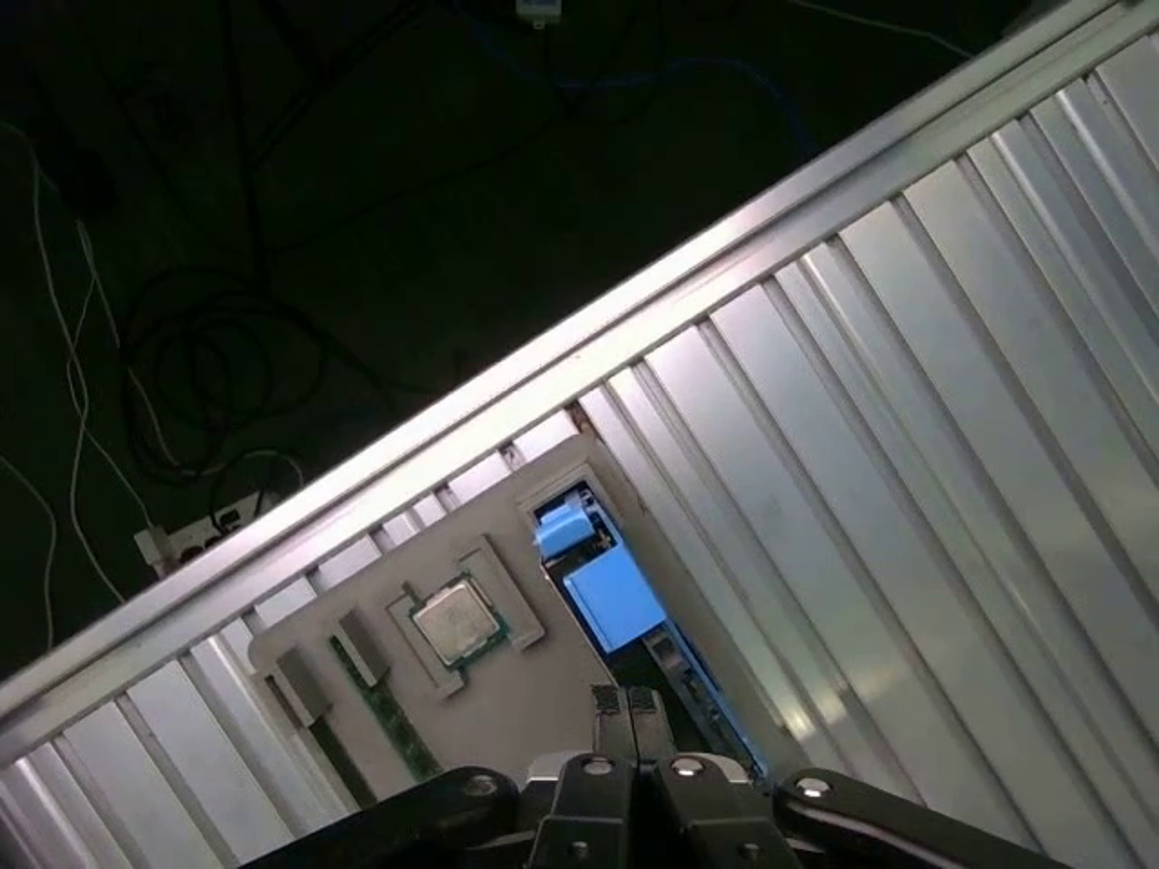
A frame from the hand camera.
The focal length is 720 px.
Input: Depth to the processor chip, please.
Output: Approx. 34.9 cm
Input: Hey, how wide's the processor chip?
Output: Approx. 3.4 cm
